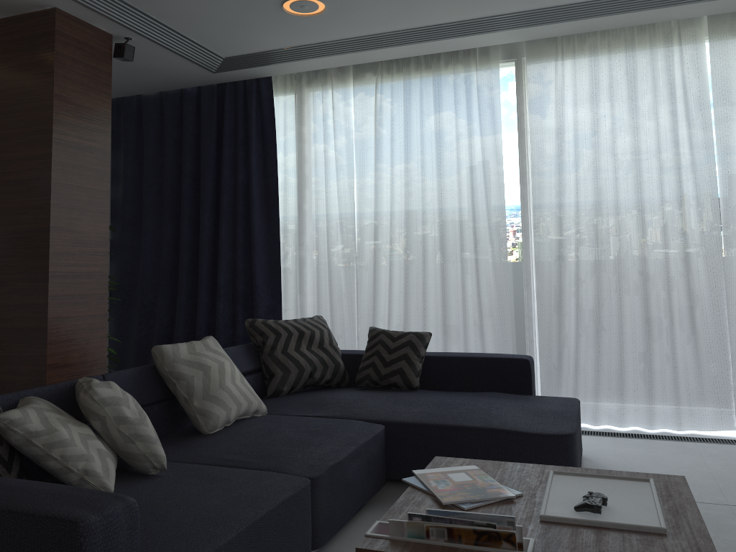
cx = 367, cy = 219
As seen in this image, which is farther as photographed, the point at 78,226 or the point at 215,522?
the point at 78,226

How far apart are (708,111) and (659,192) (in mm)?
573

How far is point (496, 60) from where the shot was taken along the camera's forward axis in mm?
4485

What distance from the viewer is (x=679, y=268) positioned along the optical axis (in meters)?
3.94

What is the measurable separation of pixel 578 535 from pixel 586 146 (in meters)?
3.08

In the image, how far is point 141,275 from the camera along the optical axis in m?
5.23

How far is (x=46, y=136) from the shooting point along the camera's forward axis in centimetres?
358

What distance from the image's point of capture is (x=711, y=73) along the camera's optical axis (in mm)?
3956

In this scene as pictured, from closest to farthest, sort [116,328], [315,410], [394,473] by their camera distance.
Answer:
[394,473] → [315,410] → [116,328]

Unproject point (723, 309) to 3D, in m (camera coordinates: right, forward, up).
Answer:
(2.14, 3.83, -0.54)

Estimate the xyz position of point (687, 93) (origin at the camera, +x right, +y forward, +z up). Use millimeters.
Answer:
(2002, 3978, 791)

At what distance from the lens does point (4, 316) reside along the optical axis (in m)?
3.58

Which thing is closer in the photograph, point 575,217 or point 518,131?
point 575,217

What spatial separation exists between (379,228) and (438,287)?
608 millimetres

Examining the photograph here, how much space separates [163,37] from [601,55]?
2.88 m

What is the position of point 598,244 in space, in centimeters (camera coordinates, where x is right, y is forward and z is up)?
(147, 406, -16)

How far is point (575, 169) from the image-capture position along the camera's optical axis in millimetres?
4177

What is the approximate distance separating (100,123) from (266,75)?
1418mm

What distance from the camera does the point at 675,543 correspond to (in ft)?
4.92

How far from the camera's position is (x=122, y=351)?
5280 millimetres

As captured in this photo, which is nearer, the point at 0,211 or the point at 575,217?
the point at 0,211

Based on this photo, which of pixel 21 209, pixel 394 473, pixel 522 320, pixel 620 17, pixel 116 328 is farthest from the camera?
pixel 116 328

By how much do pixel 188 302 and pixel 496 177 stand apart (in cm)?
262
